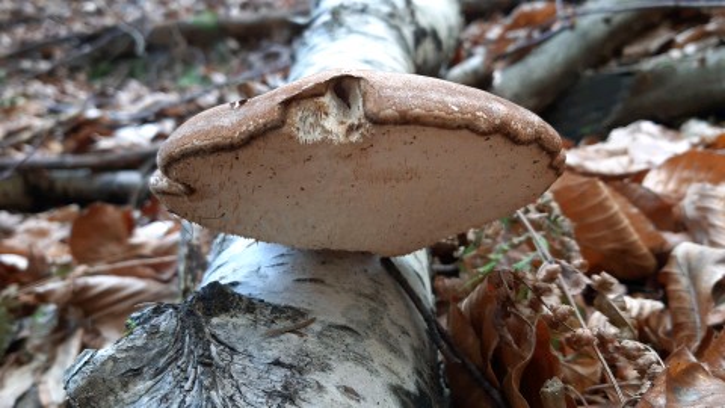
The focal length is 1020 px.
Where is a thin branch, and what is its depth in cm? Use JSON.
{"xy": [570, 299], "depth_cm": 37.9}
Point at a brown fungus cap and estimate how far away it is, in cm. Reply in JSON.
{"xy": [357, 162], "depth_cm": 31.1}
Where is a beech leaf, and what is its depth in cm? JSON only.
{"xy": [607, 227], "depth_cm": 46.5}
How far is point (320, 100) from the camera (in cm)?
30.5
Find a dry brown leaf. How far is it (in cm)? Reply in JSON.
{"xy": [104, 298], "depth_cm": 54.1}
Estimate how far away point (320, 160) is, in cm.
31.1
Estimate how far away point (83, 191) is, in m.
0.752
